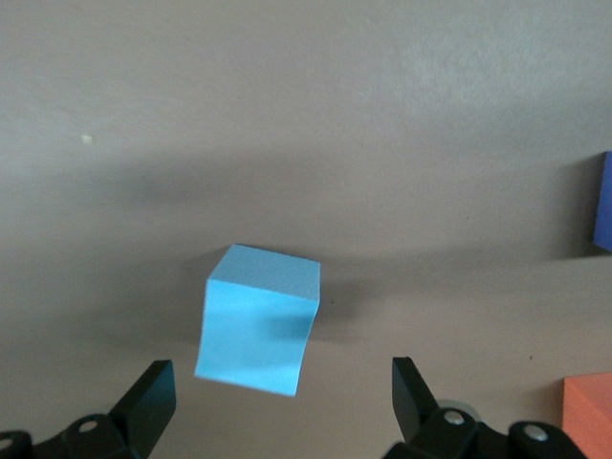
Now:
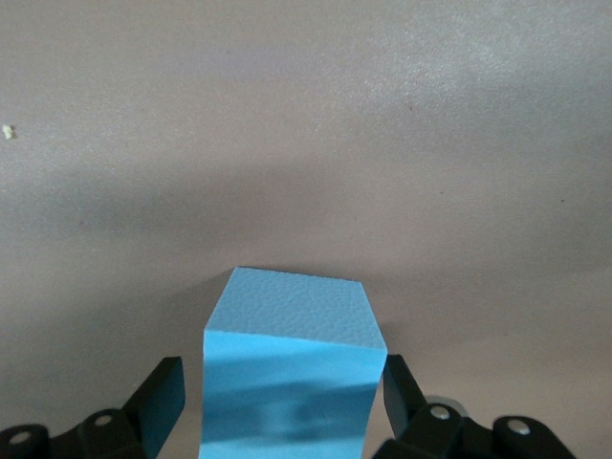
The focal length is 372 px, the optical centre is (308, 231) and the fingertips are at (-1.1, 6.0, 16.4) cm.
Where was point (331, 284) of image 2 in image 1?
[297, 261]
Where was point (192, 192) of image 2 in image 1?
[213, 177]
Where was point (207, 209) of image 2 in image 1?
[222, 192]
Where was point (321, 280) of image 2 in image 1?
[291, 258]
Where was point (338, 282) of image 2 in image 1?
[303, 261]
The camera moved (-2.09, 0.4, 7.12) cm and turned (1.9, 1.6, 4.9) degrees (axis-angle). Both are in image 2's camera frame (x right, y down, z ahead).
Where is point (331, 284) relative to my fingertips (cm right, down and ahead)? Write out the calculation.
In image 1: (297, 261)
Lens distortion: small
With the camera's turn undone = (297, 261) rotated by (-1.9, -1.6, -4.9) degrees = (290, 275)
Parallax in x = 290 − 331 = -41 px
Pixels from centre = 290 − 308 = -18 px
Depth = (focal length × move right − pixels from centre × move ahead) ÷ parallax = (372 × (-2.09) − (-18) × 7.12) ÷ (-41) = (-777.48 − (-128.16)) ÷ (-41) = -649.32 ÷ (-41) = 15.8 cm
Right of the camera = (x − centre x) × depth ÷ focal length = (331 − 308) × 15.8 ÷ 372 = 1.0 cm
Down from the camera = (y − centre y) × depth ÷ focal length = (284 − 231) × 15.8 ÷ 372 = 2.3 cm
From the fingertips = (right, down, depth) − fingertips = (1.0, 2.3, 15.8) − (-1.1, 6.0, 16.4) = (2.1, -3.7, -0.6) cm
Would closing now pinch that exact spot? no
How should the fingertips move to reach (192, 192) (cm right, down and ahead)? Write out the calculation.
In image 1: (213, 177)
Lens distortion: small
With the camera's turn undone = (213, 177) rotated by (-1.9, -1.6, -4.9) degrees = (198, 198)
Parallax in x = 198 − 192 = 6 px, too small to triangulate
Depth ≈ 16.2 cm
Right of the camera = (x − centre x) × depth ÷ focal length = (192 − 308) × 16.2 ÷ 372 = -5.1 cm
Down from the camera = (y − centre y) × depth ÷ focal length = (192 − 231) × 16.2 ÷ 372 = -1.7 cm
From the fingertips = (right, down, depth) − fingertips = (-5.1, -1.7, 16.2) − (-1.1, 6.0, 16.4) = (-4.0, -7.7, -0.2) cm
Would closing now pinch that exact spot? no
